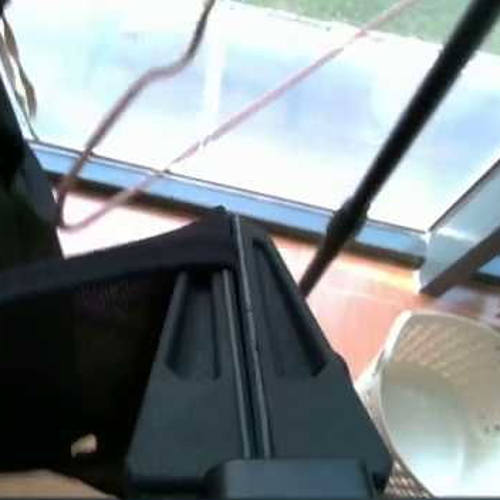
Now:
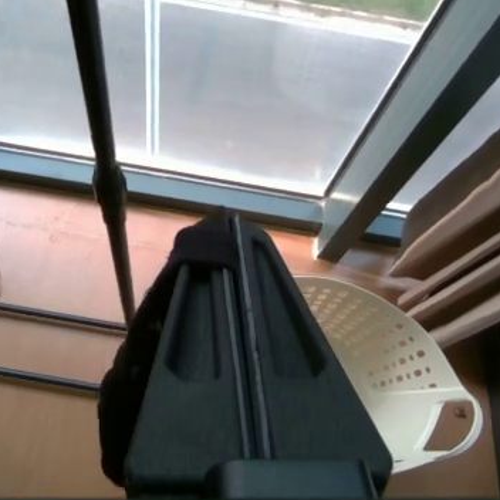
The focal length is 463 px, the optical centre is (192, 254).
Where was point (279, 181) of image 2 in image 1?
[376, 214]
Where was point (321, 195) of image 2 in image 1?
[425, 230]
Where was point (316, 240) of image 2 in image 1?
[416, 274]
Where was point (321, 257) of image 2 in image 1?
[423, 291]
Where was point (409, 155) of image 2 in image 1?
out of view
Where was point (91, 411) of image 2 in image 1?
hidden
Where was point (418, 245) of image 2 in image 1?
out of view
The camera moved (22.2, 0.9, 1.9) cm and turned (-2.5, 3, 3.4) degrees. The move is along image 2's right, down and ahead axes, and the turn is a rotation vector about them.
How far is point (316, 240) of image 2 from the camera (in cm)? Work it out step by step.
Same point in image 1: (416, 274)
Lens distortion: small
Corrected for the turn = (416, 274) rotated by (2.5, -3, -3.4) degrees = (387, 241)
Disparity in x = 387 - 316 = 71 px
Pixels from centre = 387 - 192 = 195 px
Depth = (focal length * move right - pixels from centre * move ahead) / disparity = (463 * 22.2 - 195 * 1.9) / 71 = (10278.6 - 370.5) / 71 = 9908.1 / 71 = 139.6 cm
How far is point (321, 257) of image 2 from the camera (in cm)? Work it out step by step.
Same point in image 1: (423, 291)
Lens distortion: small
Corrected for the turn = (423, 291) rotated by (2.5, -3, -3.4) degrees = (394, 257)
Disparity in x = 394 - 321 = 73 px
Pixels from centre = 394 - 192 = 202 px
Depth = (focal length * move right - pixels from centre * move ahead) / disparity = (463 * 22.2 - 202 * 1.9) / 73 = (10278.6 - 383.8) / 73 = 9894.8 / 73 = 135.5 cm
